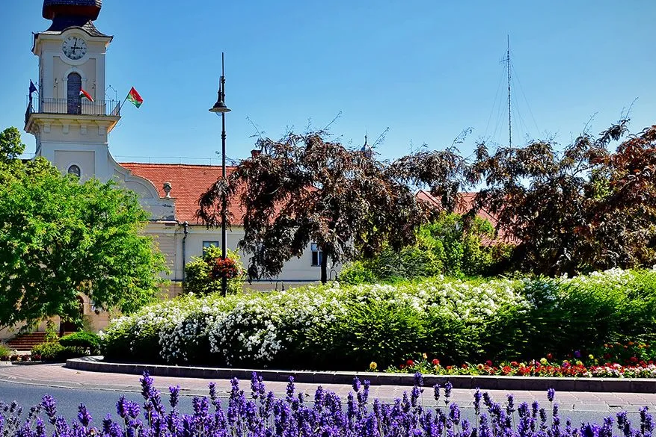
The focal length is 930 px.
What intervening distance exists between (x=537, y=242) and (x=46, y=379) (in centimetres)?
1553

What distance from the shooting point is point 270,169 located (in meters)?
28.9

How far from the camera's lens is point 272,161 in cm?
2901

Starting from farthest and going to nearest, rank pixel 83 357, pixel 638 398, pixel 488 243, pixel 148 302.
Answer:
pixel 488 243
pixel 148 302
pixel 83 357
pixel 638 398

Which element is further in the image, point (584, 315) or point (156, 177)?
point (156, 177)

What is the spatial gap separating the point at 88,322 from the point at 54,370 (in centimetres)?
2254

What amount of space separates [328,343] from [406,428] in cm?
1044

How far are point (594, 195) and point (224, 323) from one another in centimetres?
1440

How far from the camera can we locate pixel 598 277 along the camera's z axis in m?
20.6

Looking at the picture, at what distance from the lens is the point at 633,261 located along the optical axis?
2545 cm

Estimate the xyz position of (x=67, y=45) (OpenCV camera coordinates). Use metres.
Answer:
(-14.71, -9.76, 52.90)

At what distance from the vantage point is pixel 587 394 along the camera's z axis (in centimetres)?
1416

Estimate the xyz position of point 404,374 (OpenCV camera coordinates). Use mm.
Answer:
(1304, 2672, 15789)

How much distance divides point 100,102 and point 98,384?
37740 millimetres

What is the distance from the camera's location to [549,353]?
17.3 m

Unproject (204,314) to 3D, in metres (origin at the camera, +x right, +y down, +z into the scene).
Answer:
(-2.66, 2.06, 20.00)

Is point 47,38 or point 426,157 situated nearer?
point 426,157

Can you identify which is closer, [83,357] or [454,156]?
[83,357]

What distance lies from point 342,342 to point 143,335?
5.88m

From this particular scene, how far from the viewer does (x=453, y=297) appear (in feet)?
60.3

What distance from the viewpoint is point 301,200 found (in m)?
29.1

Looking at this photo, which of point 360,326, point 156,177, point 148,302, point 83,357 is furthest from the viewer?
point 156,177

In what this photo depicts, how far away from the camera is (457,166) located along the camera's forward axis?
103 ft
